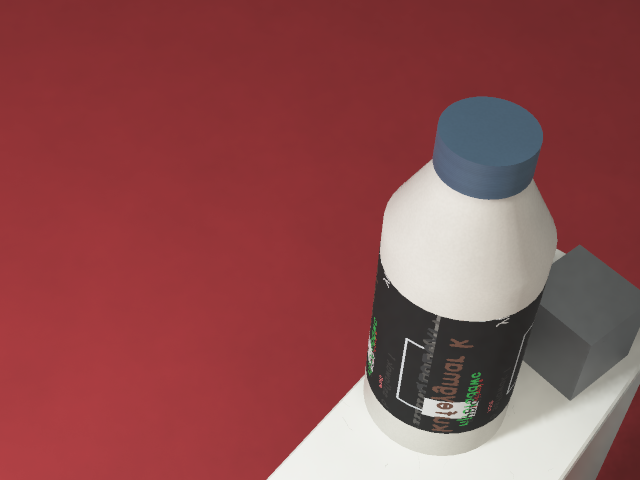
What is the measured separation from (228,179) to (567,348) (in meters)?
0.428

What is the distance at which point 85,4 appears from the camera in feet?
2.979

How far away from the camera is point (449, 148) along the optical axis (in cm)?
28.7

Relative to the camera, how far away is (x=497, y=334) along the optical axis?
0.321 meters

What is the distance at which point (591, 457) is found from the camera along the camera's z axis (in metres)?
0.457

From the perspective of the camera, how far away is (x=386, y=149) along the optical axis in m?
0.794

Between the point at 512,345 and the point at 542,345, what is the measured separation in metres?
0.060

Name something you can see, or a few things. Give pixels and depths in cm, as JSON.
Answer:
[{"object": "bottle", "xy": [459, 281], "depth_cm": 30.4}]

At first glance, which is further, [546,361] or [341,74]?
[341,74]

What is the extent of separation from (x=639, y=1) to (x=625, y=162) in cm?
22.5

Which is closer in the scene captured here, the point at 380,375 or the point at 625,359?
the point at 380,375

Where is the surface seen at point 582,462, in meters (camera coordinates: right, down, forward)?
(0.118, 0.100, 0.462)

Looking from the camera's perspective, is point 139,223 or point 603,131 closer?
point 139,223

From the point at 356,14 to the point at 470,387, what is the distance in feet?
2.050

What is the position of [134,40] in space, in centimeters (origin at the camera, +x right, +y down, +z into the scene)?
(-15.8, -17.0, 87.5)

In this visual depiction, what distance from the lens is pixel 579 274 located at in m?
0.387

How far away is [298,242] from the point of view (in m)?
0.724

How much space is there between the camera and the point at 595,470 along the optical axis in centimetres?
46.7
